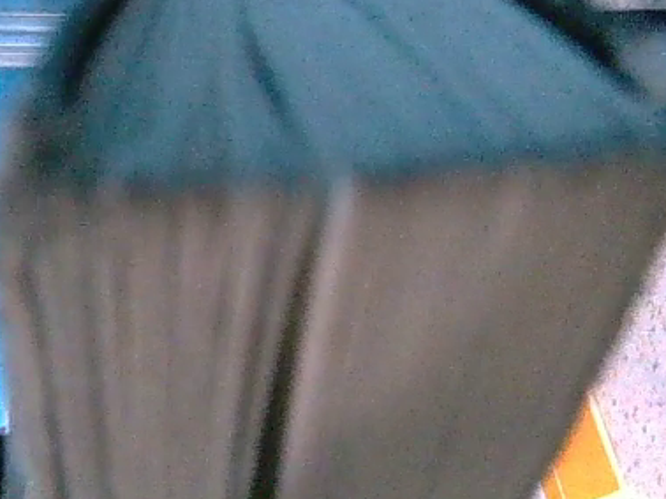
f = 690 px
Prompt: The spot at pixel (392, 452) and the spot at pixel (596, 424): how much farther off is the second one?
(A) 28.7cm
(B) 46.7cm
(C) 17.7cm
Response: (A) 28.7cm

Prompt: Which of these is closer to the viewer: the spot at pixel (340, 351) or the spot at pixel (622, 409)?
(A) the spot at pixel (622, 409)
(B) the spot at pixel (340, 351)
Response: (B) the spot at pixel (340, 351)

Prompt: distance camera the spot at pixel (37, 44)
(A) 103.6cm
(B) 66.7cm
Response: (B) 66.7cm

Prompt: What's the distance from my viewpoint to the spot at pixel (619, 406)?
(A) 32.3cm
(B) 15.2cm
Response: (A) 32.3cm

Prompt: Would you say the spot at pixel (598, 404) sits under 67cm away from the camera?
(A) Yes
(B) No
Response: (A) Yes

